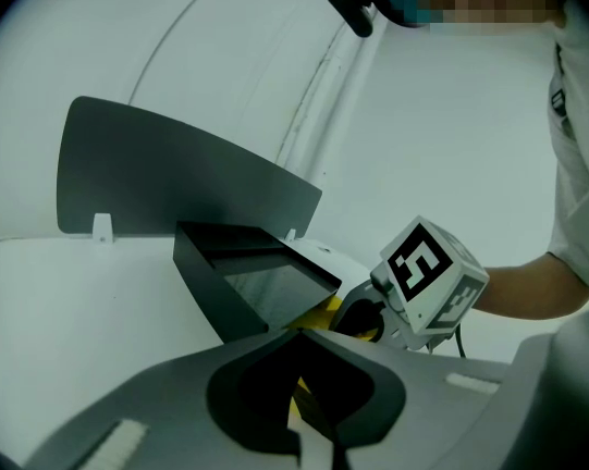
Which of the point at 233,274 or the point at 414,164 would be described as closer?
the point at 233,274

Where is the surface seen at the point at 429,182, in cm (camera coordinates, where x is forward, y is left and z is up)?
(64.5, -64.7, 26.7)

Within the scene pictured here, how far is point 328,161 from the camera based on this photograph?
2.425ft

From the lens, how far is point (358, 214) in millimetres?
835

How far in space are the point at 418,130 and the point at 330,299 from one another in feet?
3.123

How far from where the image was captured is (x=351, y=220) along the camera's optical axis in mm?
857

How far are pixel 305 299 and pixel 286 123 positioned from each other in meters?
0.652

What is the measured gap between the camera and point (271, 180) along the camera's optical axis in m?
0.492

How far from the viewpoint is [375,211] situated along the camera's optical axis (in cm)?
79.0

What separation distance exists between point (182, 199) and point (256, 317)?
0.328 meters

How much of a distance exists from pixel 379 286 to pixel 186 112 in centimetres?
55.4

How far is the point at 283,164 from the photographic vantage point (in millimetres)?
612

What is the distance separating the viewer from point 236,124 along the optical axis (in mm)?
454

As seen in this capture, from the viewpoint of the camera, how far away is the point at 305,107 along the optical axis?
56.1cm

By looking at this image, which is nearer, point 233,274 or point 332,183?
point 233,274

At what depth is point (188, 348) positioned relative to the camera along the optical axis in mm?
140

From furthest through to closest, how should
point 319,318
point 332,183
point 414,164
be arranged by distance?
1. point 332,183
2. point 414,164
3. point 319,318

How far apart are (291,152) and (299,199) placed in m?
0.179

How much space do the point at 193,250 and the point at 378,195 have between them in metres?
0.837

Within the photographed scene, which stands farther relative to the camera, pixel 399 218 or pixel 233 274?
pixel 399 218

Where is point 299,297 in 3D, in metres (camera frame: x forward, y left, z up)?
(0.221, -0.007, -0.088)

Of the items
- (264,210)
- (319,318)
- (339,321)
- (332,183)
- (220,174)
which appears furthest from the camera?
(332,183)

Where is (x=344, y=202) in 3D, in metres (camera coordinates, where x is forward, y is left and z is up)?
(0.875, -0.273, 0.179)
